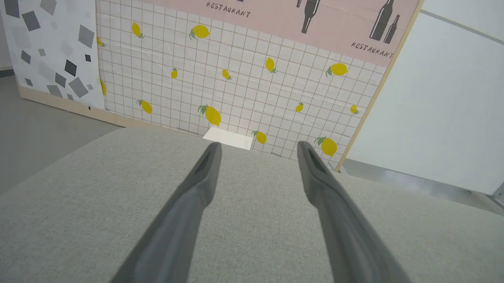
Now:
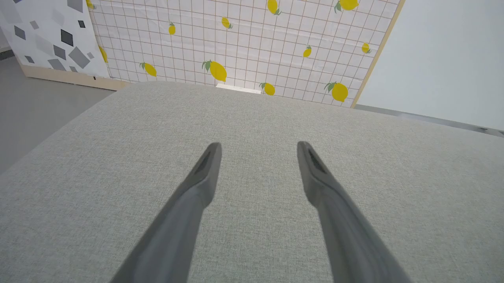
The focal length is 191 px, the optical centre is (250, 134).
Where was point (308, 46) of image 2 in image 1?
[301, 102]
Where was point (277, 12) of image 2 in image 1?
[274, 71]
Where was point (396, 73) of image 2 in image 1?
[383, 132]
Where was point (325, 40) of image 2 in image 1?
[316, 98]
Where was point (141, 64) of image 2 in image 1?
[138, 101]
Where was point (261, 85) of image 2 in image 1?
[253, 132]
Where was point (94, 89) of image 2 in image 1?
[86, 119]
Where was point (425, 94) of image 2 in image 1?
[411, 154]
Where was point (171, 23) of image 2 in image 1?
[174, 69]
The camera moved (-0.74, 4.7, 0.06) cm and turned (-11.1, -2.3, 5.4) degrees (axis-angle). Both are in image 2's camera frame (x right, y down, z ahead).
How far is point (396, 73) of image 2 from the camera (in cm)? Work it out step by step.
Same point in image 1: (383, 132)
Lens distortion: small
Without the rotation = (383, 132) rotated by (11.1, 2.3, -5.4) degrees = (396, 80)
Parallax in y = 80 - 73 = 7 px, too small to triangulate
Depth ≈ 101.3 cm
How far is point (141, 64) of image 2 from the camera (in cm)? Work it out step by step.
Same point in image 1: (138, 101)
Lens distortion: small
Without the rotation = (138, 101) rotated by (11.1, 2.3, -5.4) degrees = (139, 73)
Parallax in y = 73 - 64 = 9 px, too small to triangulate
Depth ≈ 95.1 cm
